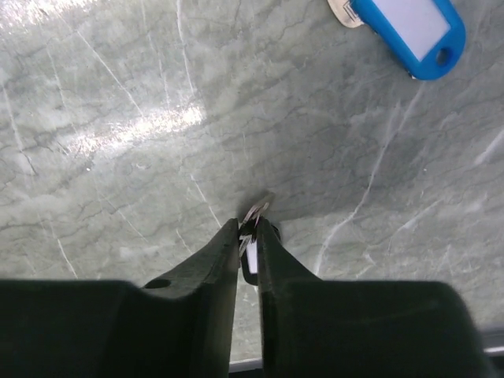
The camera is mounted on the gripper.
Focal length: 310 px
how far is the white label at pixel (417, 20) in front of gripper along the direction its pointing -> Looks like 24 mm.
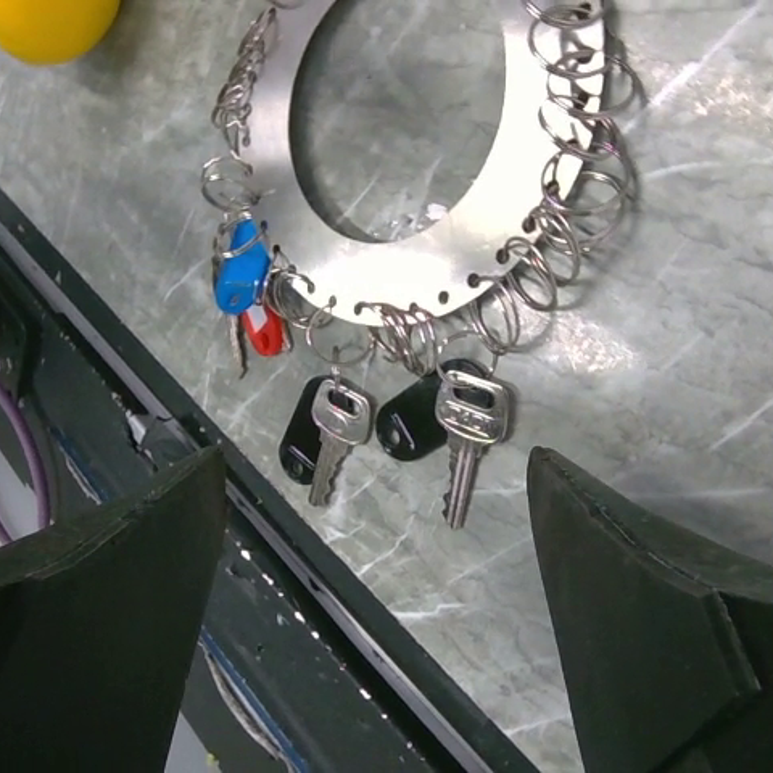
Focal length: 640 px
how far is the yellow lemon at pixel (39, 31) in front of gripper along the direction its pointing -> Looks like 212 mm.
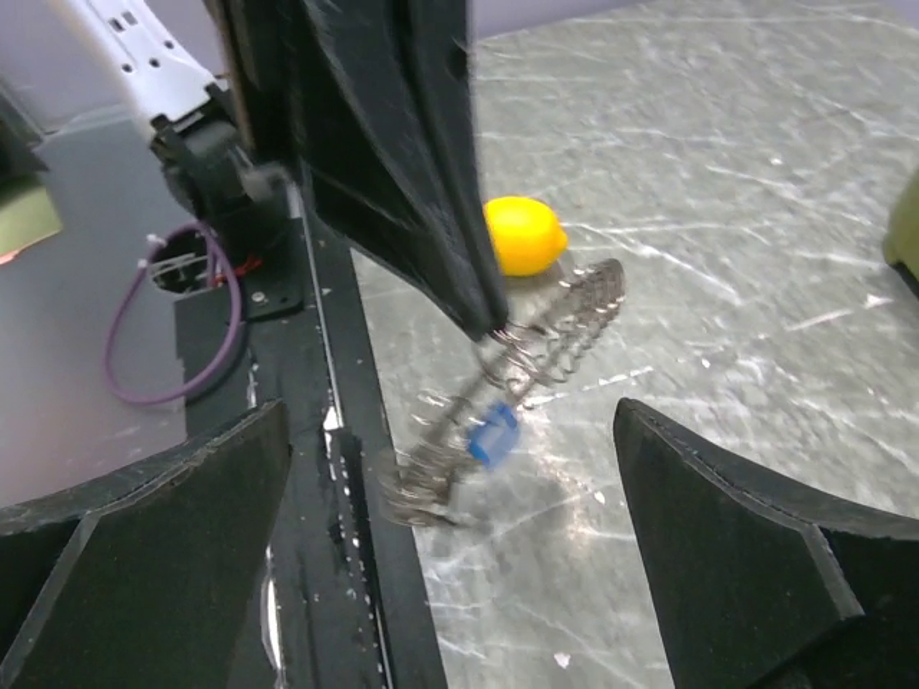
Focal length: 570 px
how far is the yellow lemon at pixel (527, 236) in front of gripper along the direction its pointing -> Looks like 282 mm.
